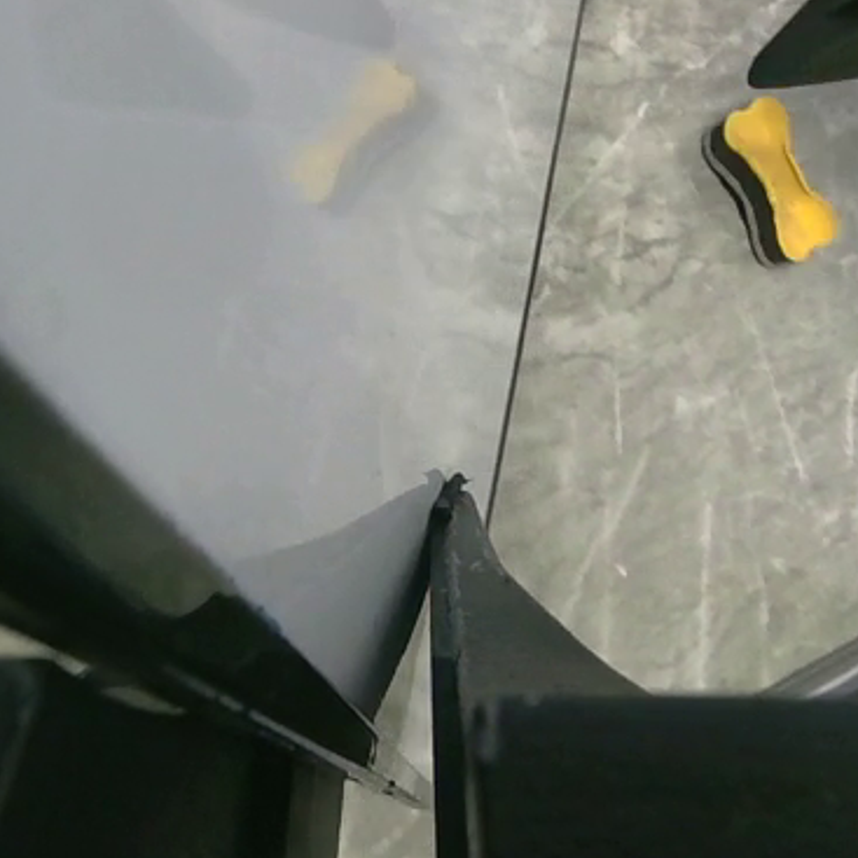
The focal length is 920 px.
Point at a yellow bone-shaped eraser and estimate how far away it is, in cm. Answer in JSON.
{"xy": [772, 178], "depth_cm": 41.5}
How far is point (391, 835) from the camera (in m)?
0.32
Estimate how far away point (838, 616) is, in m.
0.43
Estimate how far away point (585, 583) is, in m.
0.37
